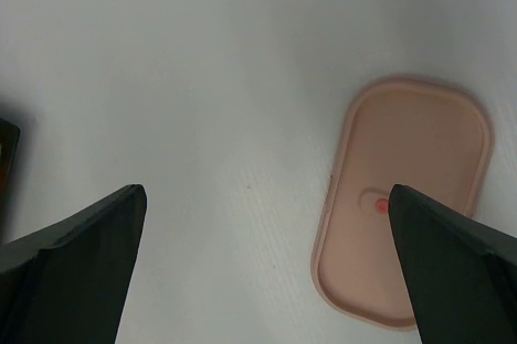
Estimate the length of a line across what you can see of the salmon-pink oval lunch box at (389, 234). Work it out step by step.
Actual span ≈ 18.8 cm
Opposite edges: (365, 320), (433, 82)
Apparent span = √((433 - 365)² + (320 - 82)²) = 248 px
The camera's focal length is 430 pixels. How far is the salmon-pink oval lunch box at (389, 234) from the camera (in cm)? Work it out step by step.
Distance = focal length × actual span / apparent span = 430 × 18.8 / 248 = 32.6 cm
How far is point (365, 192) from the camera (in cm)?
32.4
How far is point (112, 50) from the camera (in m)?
0.378
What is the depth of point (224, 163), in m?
0.358
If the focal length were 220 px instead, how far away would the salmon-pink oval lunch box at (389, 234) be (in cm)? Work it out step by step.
Distance = focal length × actual span / apparent span = 220 × 18.8 / 248 = 16.7 cm
